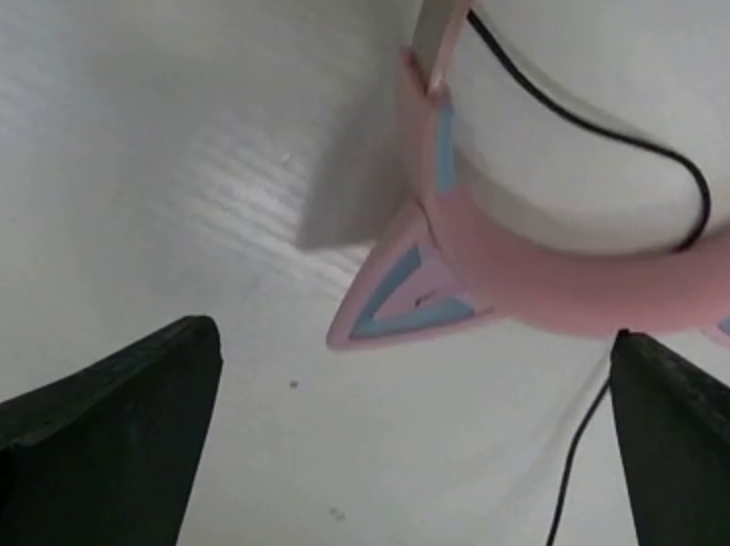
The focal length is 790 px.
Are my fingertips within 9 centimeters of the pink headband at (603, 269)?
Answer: No.
